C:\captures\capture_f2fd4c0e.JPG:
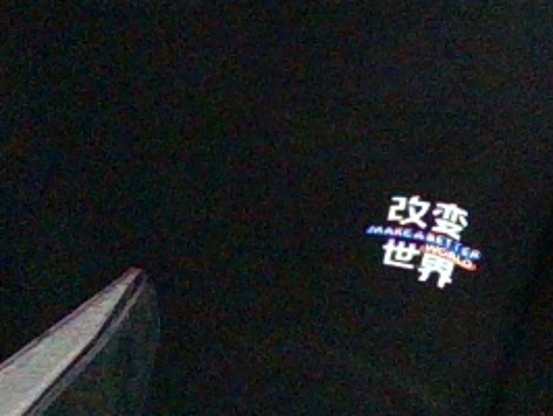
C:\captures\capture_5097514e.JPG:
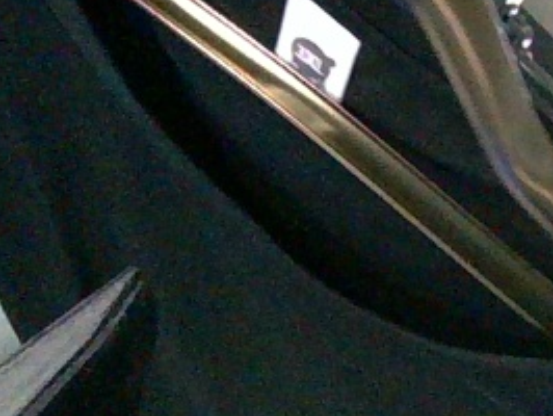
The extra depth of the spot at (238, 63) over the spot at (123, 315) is 8 centimetres.
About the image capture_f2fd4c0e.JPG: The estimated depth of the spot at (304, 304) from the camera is 33 centimetres.
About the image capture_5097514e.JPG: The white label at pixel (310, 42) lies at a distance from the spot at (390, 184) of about 3 centimetres.
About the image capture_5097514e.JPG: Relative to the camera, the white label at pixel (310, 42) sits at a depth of 16 centimetres.
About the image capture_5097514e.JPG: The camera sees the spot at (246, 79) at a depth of 18 centimetres.
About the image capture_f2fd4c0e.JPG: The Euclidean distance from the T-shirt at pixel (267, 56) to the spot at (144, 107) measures 4 centimetres.
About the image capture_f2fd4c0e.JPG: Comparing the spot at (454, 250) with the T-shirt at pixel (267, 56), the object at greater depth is the spot at (454, 250).
